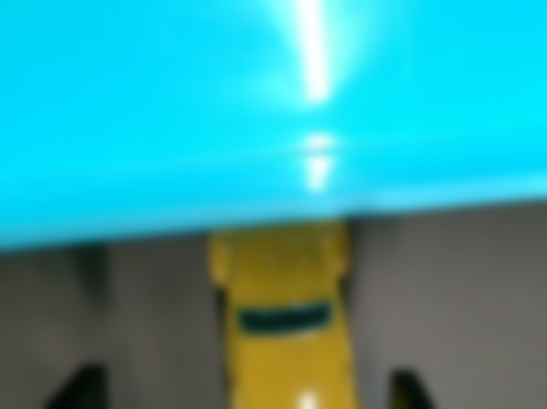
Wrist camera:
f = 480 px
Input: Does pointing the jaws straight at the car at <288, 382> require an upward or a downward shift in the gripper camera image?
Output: Up, toward the car at <288, 382>.
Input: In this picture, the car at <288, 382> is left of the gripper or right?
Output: Right!
